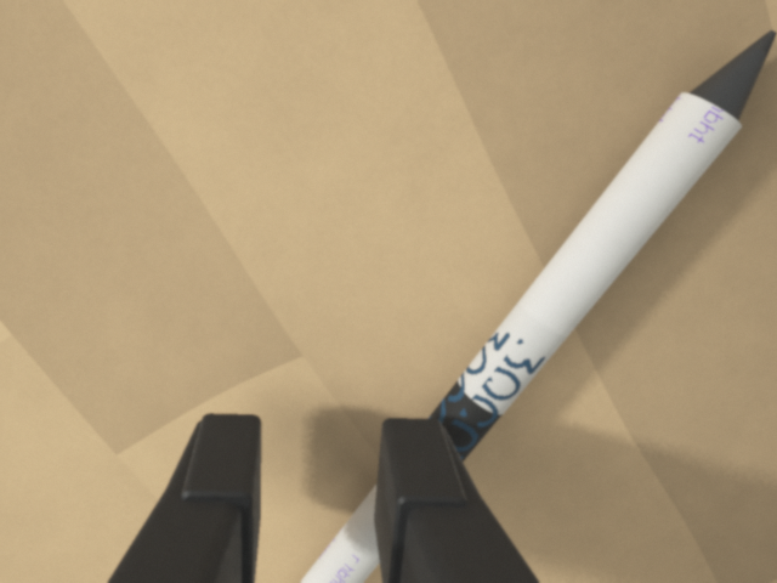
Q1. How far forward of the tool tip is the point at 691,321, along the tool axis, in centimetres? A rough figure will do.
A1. 1 cm

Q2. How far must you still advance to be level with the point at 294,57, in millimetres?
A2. 11 mm

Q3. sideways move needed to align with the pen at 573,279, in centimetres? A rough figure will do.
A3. right by 4 cm

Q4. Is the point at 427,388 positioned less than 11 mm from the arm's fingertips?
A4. no

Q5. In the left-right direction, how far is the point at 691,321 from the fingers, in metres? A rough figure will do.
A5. right by 0.06 m

